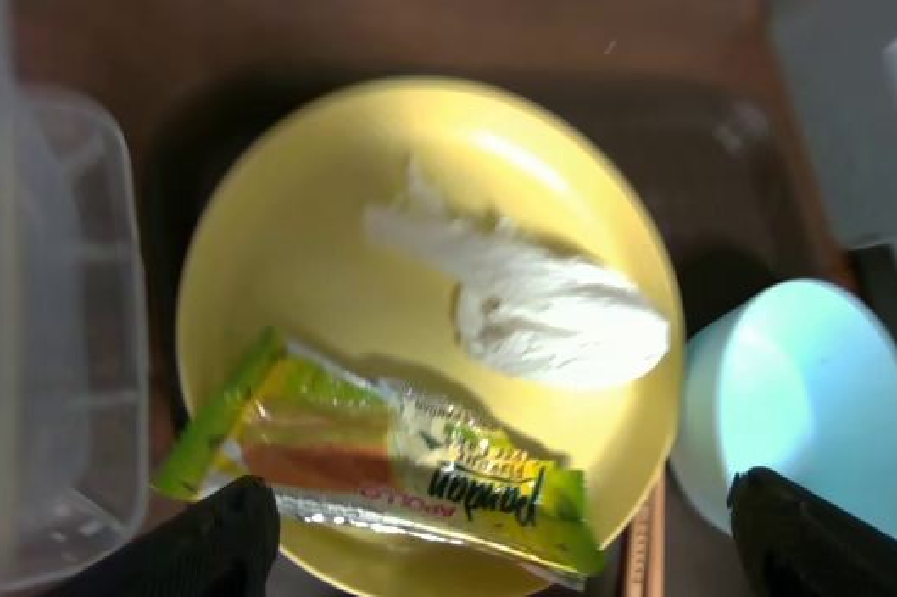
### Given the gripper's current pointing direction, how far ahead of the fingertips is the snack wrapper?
Something like 6.6 centimetres.

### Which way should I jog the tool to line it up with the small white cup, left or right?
That's right.

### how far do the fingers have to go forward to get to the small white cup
About 15.6 centimetres, forward only.

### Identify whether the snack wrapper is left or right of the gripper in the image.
Hmm, left.

